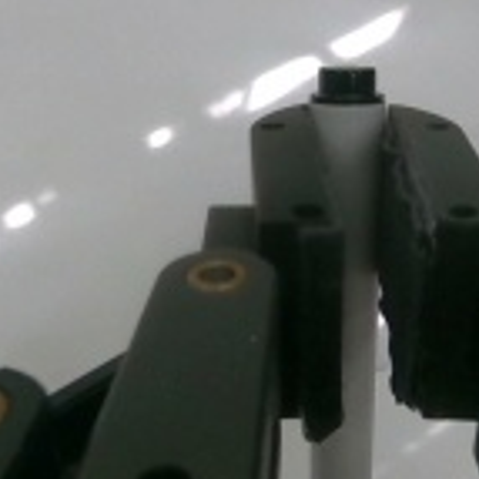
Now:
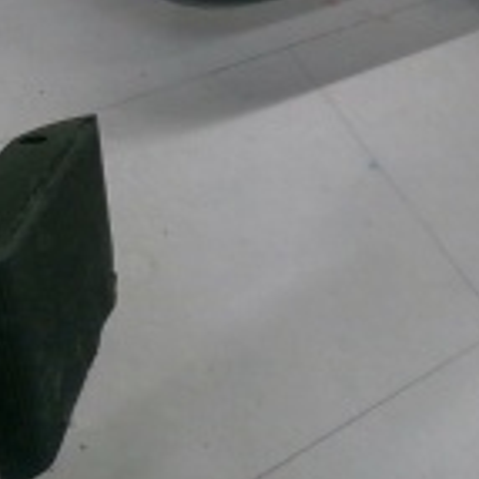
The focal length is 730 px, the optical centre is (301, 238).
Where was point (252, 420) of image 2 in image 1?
out of view
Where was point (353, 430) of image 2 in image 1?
out of view
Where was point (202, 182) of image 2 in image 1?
out of view
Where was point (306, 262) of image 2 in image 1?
out of view
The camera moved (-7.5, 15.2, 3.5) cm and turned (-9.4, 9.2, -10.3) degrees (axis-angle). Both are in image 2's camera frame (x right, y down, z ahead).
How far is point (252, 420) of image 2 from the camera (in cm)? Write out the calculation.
Match in image 1: out of view, so can't triangulate
Depth by eye ≈ 14.3 cm
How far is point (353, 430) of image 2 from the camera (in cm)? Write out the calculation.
Match in image 1: out of view, so can't triangulate
Depth by eye ≈ 14.5 cm
